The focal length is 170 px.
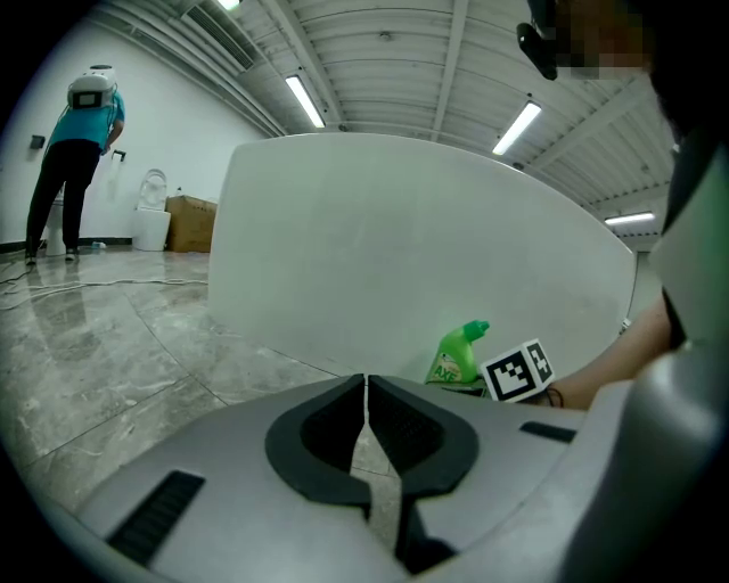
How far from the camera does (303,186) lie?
1.117 feet

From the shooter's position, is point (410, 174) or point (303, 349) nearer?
point (410, 174)

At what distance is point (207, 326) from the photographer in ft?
1.379

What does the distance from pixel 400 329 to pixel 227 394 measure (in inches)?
14.56

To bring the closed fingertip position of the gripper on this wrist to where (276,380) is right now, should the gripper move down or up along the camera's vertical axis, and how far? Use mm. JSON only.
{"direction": "down", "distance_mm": 140}

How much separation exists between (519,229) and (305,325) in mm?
517

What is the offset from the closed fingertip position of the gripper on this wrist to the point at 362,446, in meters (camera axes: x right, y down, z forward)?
(-0.011, 0.207, 0.122)

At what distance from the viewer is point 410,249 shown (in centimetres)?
32.2

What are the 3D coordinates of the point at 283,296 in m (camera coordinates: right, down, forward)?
(-0.197, 0.010, 0.394)

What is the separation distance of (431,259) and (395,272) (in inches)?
2.91

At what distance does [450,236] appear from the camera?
303 millimetres

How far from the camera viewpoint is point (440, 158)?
0.279 metres

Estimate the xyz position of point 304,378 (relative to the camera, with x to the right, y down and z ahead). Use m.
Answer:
(-0.138, 0.199, 0.361)

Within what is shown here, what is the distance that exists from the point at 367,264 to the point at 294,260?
0.169 m

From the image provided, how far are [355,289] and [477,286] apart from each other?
0.816 ft

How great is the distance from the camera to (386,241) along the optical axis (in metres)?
0.328

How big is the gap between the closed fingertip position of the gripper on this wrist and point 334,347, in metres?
0.299

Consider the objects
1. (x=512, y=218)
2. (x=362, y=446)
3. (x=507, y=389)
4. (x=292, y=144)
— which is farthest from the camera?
(x=292, y=144)

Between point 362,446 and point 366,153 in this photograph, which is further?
point 366,153

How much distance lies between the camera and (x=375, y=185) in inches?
12.32

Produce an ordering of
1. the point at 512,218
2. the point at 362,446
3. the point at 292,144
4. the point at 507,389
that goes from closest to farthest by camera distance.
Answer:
the point at 507,389, the point at 362,446, the point at 512,218, the point at 292,144

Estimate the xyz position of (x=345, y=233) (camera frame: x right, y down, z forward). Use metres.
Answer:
(-0.038, -0.120, 0.341)

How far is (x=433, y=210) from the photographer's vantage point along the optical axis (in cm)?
30.1

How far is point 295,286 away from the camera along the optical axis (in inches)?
15.04

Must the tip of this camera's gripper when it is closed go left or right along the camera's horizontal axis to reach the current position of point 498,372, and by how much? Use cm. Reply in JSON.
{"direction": "right", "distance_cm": 16.8}

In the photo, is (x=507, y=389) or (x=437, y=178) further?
(x=437, y=178)

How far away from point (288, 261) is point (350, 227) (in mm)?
163
